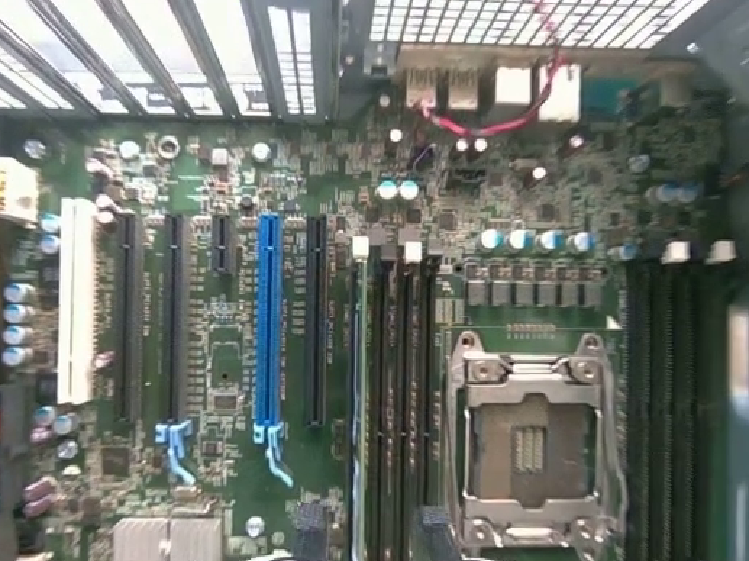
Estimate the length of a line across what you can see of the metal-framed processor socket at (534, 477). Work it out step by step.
Actual span ~ 8.5 cm
Edge pixels: (533, 545), (537, 354)
Span in the image = sqrt((537 - 533)**2 + (545 - 354)**2) = 191 px
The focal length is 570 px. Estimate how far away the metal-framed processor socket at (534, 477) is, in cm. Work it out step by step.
Depth = focal length * actual span / span in the image = 570 * 8.5 / 191 = 25.4 cm
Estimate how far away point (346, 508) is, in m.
0.253
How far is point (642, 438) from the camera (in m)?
0.256
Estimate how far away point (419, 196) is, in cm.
25.7
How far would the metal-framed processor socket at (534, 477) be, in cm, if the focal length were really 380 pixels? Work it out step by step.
Depth = focal length * actual span / span in the image = 380 * 8.5 / 191 = 16.9 cm
